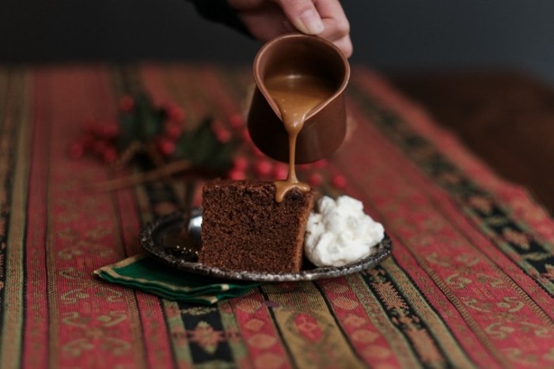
Question: Compute the depth of the slice of gingerbread cake located at x=253, y=226 in camera coordinates.
Answer: 84.5 cm

Question: Checking: how far is the berry sprig located at x=184, y=148 from my camera right now?
Answer: 112.7 cm

Question: The dark metal plate located at x=195, y=231 from the slice of gingerbread cake located at x=253, y=226, distance?
Answer: 8.2 cm

Question: Please give distance of the green cloth napkin located at x=172, y=280 from the brown ceramic pitcher located at x=319, y=118.
Answer: 15.4 cm

Question: How long would a straight line from the surface at x=301, y=123 to the berry sprig located at x=184, y=148 be?
Answer: 29.2 cm

Question: Is the dark metal plate located at x=195, y=231 in excess of 70 cm from the lens? Write 1 for yes and 0 for no.
Answer: 1

